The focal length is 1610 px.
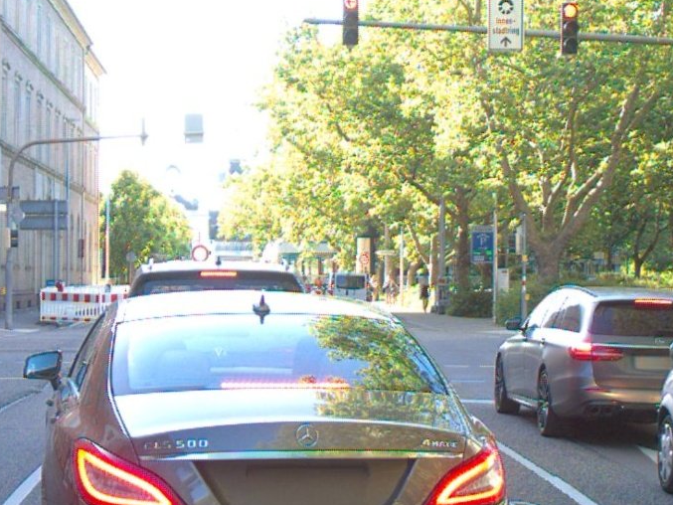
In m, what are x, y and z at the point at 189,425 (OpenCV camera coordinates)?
(-0.52, 0.59, 5.67)

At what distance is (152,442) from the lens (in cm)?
553

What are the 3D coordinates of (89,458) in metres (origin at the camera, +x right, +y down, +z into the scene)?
(-0.90, 0.72, 5.83)

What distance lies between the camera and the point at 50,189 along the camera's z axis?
7105 centimetres

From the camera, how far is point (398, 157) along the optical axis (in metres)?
70.4

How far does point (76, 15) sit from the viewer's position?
7732cm

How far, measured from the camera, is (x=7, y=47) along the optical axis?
58263 millimetres

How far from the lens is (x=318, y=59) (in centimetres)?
7117

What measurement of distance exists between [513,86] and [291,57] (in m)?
17.8

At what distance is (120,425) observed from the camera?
5.77 metres

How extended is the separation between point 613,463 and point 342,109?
5794 centimetres

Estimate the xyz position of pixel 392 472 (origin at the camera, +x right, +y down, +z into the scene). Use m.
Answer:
(0.20, 0.74, 5.67)

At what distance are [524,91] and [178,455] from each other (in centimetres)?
4983

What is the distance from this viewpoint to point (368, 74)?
66.7m

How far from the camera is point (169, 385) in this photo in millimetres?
6051

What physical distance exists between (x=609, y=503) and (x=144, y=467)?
6315 mm
